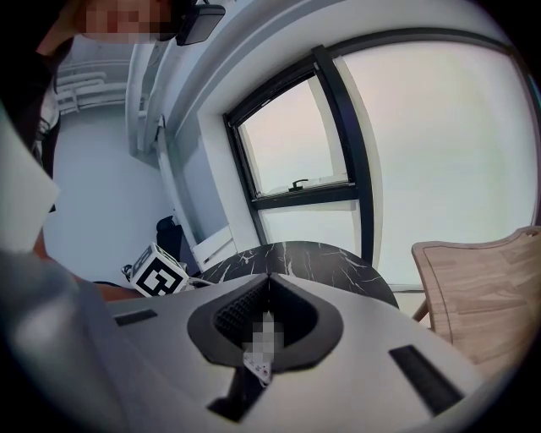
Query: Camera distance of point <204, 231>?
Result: Estimated at 1479 mm.
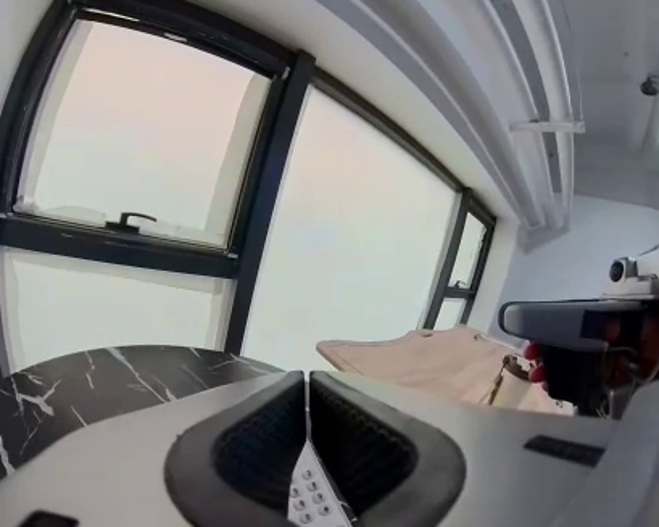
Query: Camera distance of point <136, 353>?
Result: Estimated at 463 mm.
